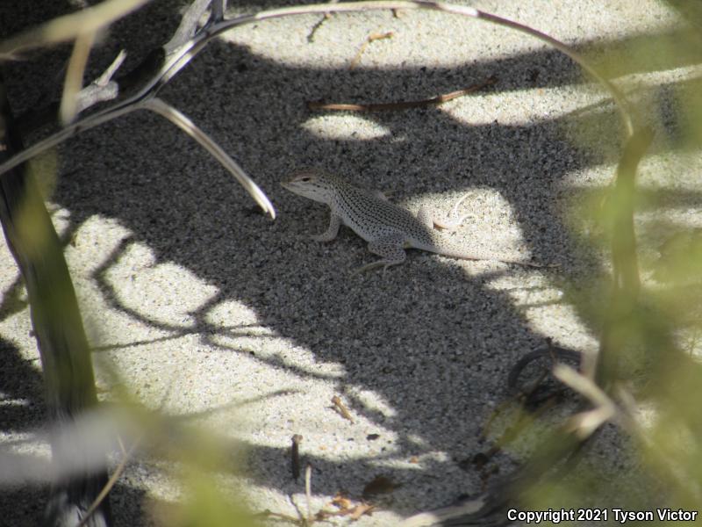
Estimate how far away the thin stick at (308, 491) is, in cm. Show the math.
Edges: (308, 464), (308, 526)
Real span ≈ 3.0 cm
Apparent span = 526 - 464 = 62 px
Focal length ≈ 10780 px
Distance from the camera = focal length × real span / apparent span = 10780 × 3.0 / 62 = 521.6 cm
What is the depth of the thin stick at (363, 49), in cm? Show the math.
Edges: (349, 67), (393, 31)
Real span ≈ 2.9 cm
Apparent span = √((393 - 349)² + (67 - 31)²) = 57 px
Distance from the camera = focal length × real span / apparent span = 10780 × 2.9 / 57 = 548.5 cm
